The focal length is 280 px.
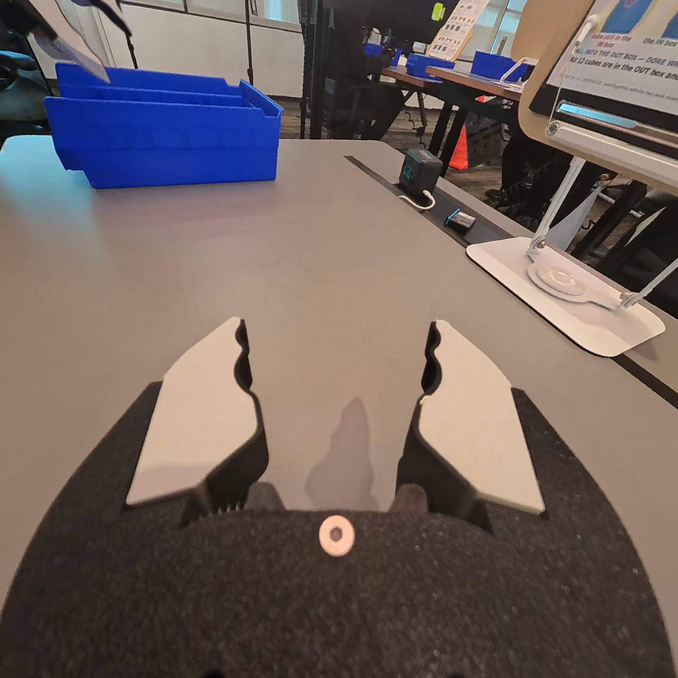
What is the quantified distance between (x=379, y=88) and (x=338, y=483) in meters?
2.74

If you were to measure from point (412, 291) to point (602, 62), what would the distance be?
277 mm

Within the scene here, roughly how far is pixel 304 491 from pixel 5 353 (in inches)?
9.88

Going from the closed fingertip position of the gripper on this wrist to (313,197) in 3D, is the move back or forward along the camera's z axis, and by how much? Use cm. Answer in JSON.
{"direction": "forward", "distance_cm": 33.4}

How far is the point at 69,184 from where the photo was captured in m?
0.40

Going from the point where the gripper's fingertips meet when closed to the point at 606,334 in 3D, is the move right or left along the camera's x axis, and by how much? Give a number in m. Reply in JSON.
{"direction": "right", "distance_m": 0.312}

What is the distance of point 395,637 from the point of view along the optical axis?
0.128ft

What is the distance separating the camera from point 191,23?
3.42m

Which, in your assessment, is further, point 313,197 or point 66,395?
point 313,197

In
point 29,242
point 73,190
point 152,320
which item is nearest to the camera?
point 152,320

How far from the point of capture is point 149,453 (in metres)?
0.07

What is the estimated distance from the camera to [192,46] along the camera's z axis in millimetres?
3537

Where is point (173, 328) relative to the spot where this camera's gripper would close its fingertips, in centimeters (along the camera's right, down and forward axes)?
(-14.8, 0.0, 11.2)

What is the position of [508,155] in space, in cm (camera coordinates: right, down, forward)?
(125.2, -135.6, 209.8)

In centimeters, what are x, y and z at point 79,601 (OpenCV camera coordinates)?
(-4.0, 4.1, 4.4)

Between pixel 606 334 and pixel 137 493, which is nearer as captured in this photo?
pixel 137 493

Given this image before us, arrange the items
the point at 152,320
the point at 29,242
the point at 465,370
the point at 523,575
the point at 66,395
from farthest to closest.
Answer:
the point at 29,242
the point at 152,320
the point at 66,395
the point at 465,370
the point at 523,575

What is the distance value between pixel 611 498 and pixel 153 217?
0.54 m

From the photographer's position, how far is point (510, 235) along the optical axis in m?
0.49

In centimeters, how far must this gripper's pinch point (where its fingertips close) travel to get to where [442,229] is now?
40.1

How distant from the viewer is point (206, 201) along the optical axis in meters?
0.42

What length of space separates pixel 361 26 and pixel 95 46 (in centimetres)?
321.1

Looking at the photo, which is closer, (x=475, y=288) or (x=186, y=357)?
(x=186, y=357)

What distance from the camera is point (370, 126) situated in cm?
233.7

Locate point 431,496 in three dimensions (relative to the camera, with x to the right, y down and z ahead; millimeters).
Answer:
(23, 39, 71)

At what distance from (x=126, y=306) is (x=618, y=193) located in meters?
4.29

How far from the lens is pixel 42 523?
0.05m
